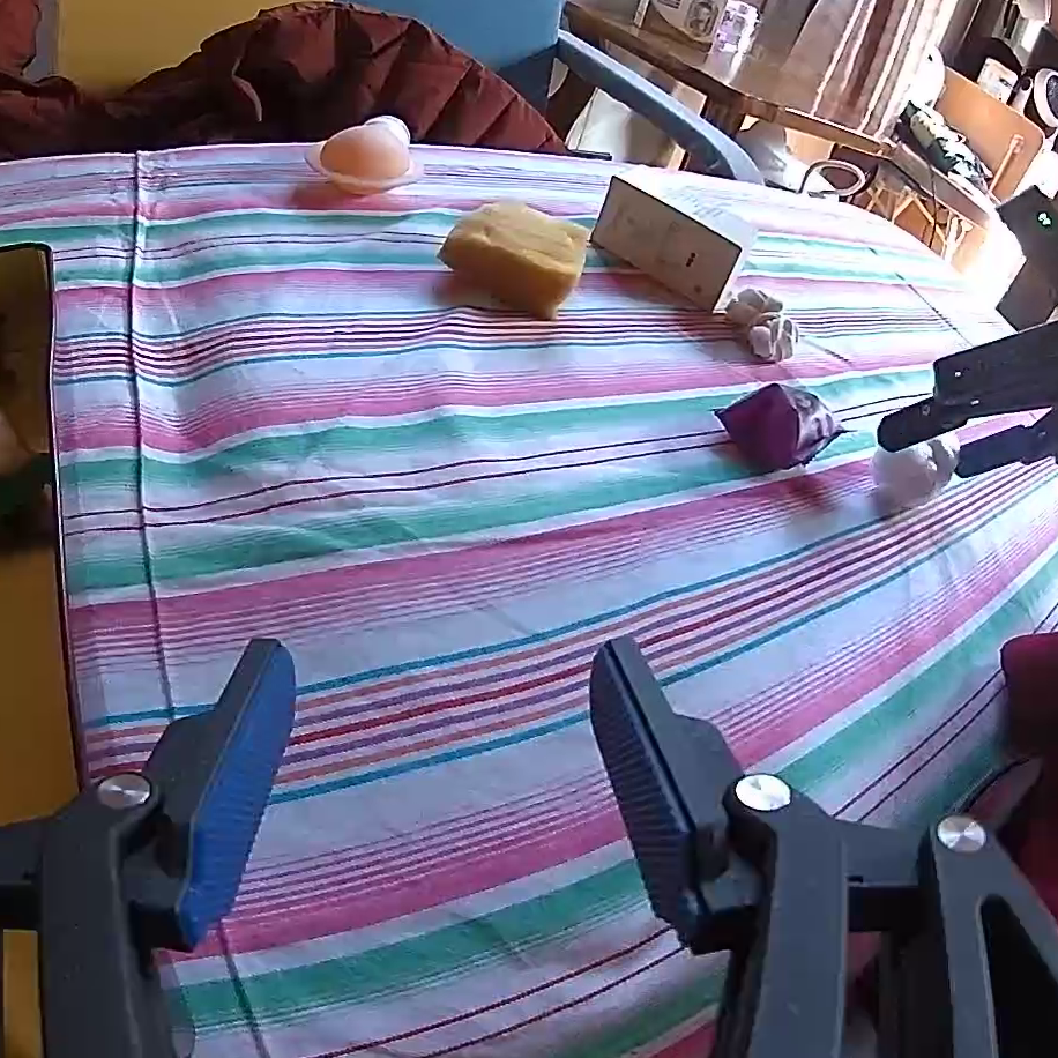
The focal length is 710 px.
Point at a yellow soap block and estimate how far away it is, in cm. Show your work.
Position in the image: (511, 250)
Opposite edges: (453, 229), (577, 278)
Apparent size = √((577 - 453)² + (278 - 229)²) = 133 px
Real size ≈ 7.0 cm
Depth = focal length · real size / apparent size = 710 · 7.0 / 133 = 37.4 cm
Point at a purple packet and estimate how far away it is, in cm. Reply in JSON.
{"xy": [780, 426], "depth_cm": 31.4}
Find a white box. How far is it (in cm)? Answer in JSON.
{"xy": [658, 223], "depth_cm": 41.9}
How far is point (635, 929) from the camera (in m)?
0.160
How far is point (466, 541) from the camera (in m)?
0.248
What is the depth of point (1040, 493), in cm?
38.0
